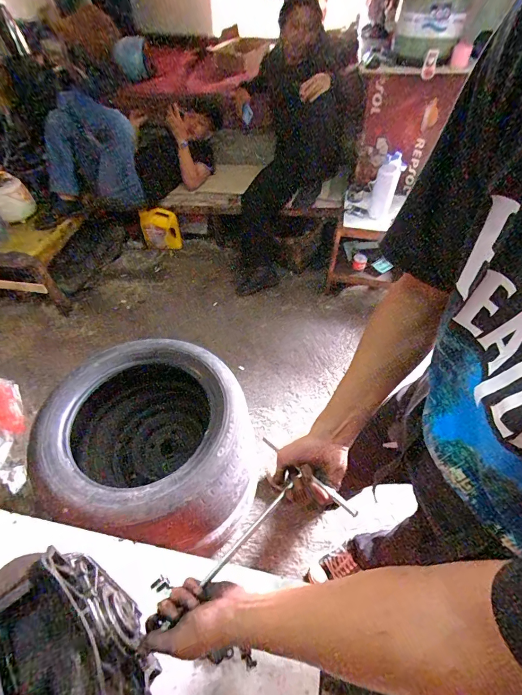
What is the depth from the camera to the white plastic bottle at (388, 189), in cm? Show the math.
Edges: (397, 152), (373, 219)
Real span parallel to the image plane ≈ 32.6 cm
Apparent span = √((397 - 373)² + (219 - 152)²) = 71 px
Focal length ≈ 340 px
Depth = focal length · real span / apparent span = 340 · 32.6 / 71 = 156.1 cm
